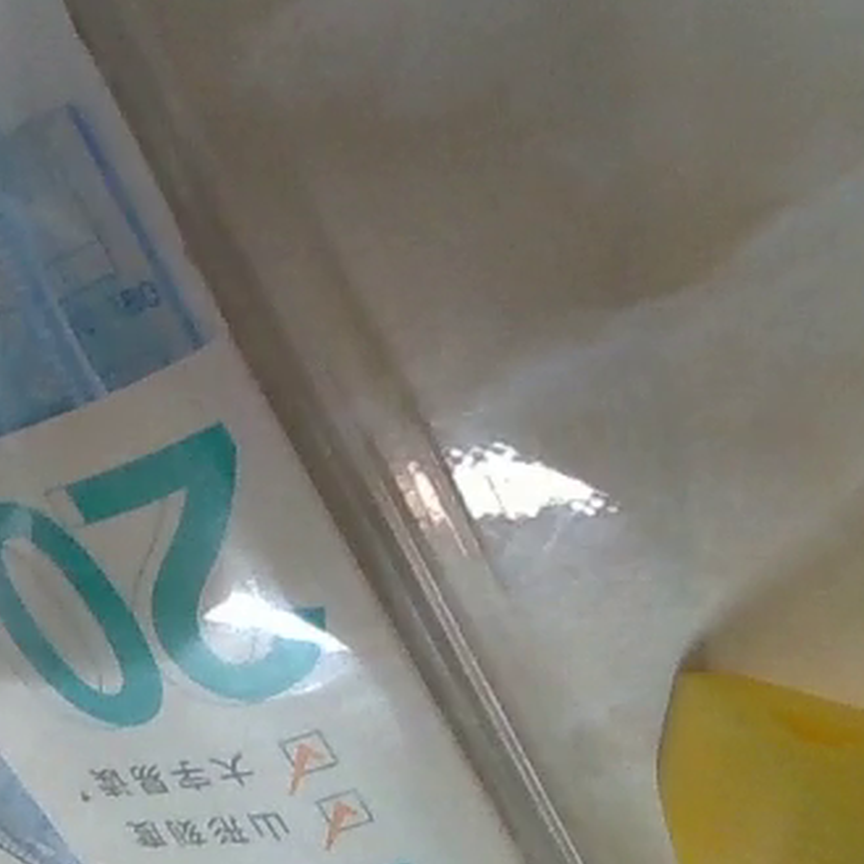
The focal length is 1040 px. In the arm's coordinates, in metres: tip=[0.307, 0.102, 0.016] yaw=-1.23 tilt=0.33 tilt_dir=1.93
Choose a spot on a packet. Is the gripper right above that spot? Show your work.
Packet: at (135, 594)
Spot straight below the gripper: (322, 729)
Gap right in the picture ~ -0.017 m
Gap up in the picture ~ 0.012 m
Picture right, in the arm's axes = (cos(yaw), sin(yaw)) = (cos(-1.23), sin(-1.23)) = (0.334, -0.942)
Picture up, in the arm's axes = (-sin(yaw), cos(yaw)) = (0.942, 0.334)
Move = gap right * picture right + gap up * picture up = -0.017 * (0.334, -0.942) + 0.012 * (0.942, 0.334) = (0.006, 0.020) m
Goal = tip + move = (0.307, 0.102) + (0.006, 0.020) = (0.313, 0.122) m
Distance to move = sqrt(0.006**2 + 0.020**2) = 0.021 m
Lined up (within 0.02 m)? 0.021 >= 0.02, so no
